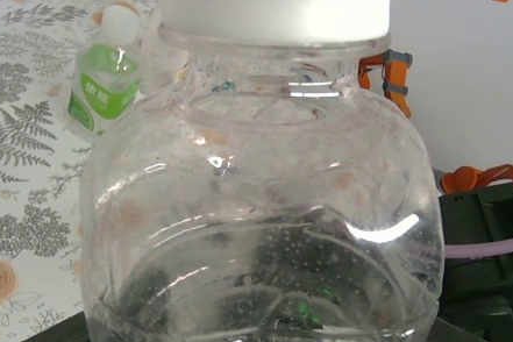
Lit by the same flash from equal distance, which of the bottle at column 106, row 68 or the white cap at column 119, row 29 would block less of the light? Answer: the white cap
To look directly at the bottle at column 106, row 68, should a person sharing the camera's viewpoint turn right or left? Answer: left
